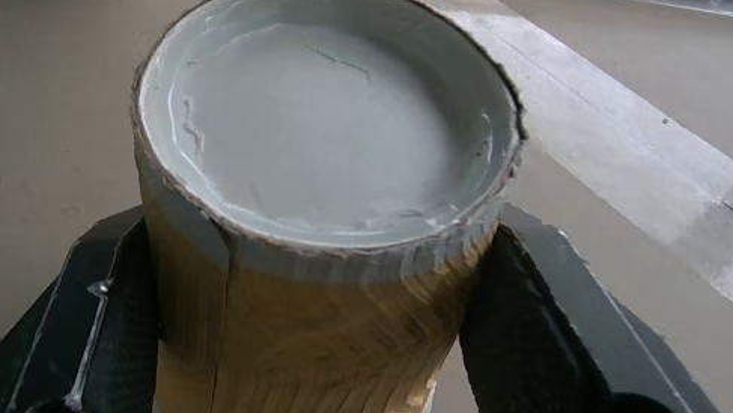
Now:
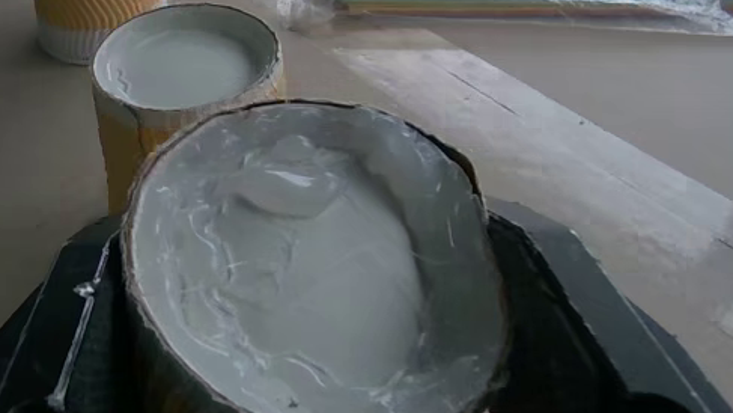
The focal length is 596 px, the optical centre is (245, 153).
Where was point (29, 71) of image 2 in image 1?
out of view
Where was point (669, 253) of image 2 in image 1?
out of view
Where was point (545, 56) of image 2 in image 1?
[619, 35]
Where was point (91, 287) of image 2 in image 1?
on the gripper
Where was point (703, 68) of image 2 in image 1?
out of view
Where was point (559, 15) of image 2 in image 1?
out of view
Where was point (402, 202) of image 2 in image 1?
moved
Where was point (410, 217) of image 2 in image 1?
moved
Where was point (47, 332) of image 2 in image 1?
on the gripper
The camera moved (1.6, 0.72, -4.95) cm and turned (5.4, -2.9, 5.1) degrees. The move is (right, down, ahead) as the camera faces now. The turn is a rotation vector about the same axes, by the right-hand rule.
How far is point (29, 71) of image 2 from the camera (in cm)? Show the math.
Match in image 1: out of view, so can't triangulate
Estimated depth ≈ 29.5 cm
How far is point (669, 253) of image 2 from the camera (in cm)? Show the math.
Match in image 1: out of view, so can't triangulate
Estimated depth ≈ 20.1 cm
